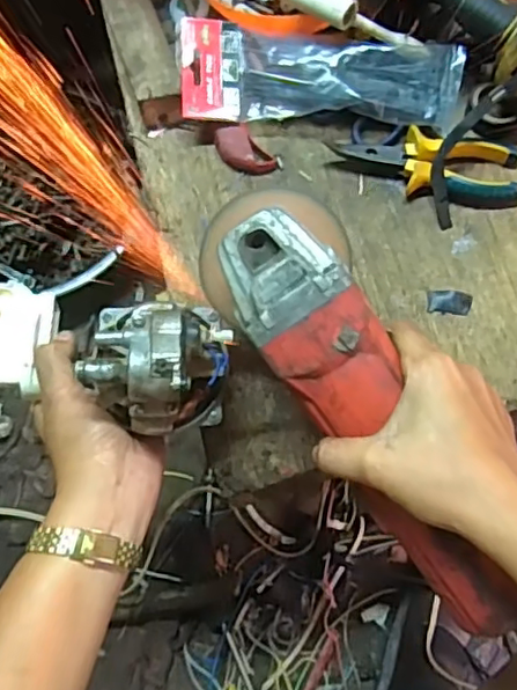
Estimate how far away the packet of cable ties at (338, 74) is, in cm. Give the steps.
Edge pixels: (179, 63), (461, 89)
Real size ≈ 22.7 cm
Size in the image = sqrt((461 - 179)^2 + (89 - 63)^2) = 283 px
Focal length ≈ 670 px
Depth = focal length * real size / size in the image = 670 * 22.7 / 283 = 53.7 cm
